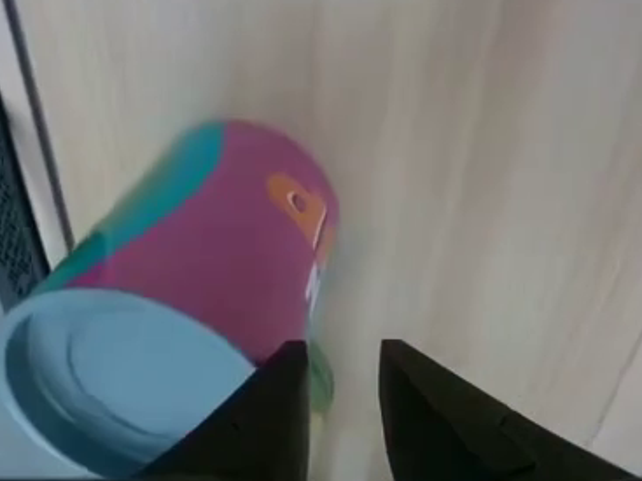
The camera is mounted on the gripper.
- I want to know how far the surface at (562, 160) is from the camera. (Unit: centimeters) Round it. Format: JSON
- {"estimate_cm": 16}
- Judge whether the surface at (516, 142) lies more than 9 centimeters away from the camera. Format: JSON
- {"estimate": true}
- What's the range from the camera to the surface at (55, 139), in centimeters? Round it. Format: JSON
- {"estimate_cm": 18}
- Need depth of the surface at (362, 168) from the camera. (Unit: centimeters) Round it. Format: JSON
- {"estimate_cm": 17}
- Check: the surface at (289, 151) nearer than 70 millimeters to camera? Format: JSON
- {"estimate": false}
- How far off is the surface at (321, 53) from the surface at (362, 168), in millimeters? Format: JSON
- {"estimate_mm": 35}
